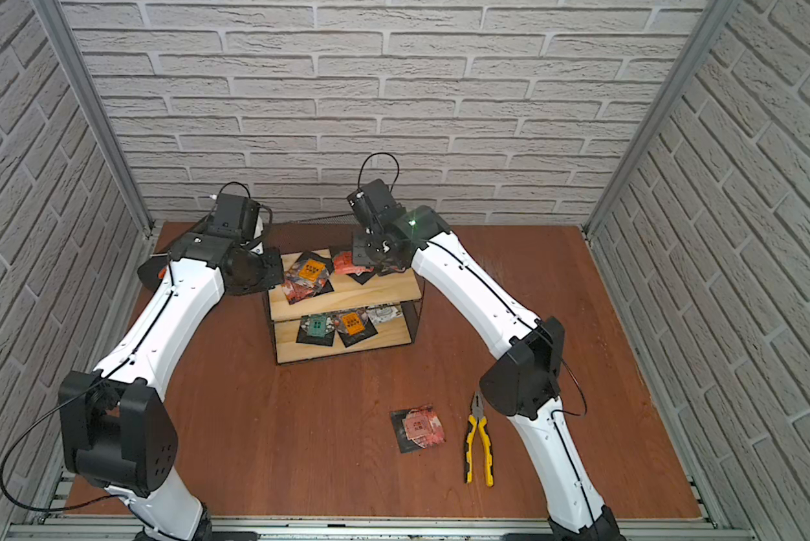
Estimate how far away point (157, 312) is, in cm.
51.9
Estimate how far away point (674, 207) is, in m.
0.960
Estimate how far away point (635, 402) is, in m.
0.930
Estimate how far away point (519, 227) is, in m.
1.240
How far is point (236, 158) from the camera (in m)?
1.110
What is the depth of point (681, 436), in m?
0.941
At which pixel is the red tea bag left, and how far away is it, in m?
(294, 291), 0.883 m
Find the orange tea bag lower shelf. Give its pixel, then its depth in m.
(353, 328), 1.001 m
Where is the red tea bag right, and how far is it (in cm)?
(418, 427), 88.4 cm
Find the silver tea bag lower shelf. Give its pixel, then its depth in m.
(378, 314), 1.029 m
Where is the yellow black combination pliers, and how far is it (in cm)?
(477, 420), 89.2 cm
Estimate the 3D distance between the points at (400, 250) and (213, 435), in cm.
52.8
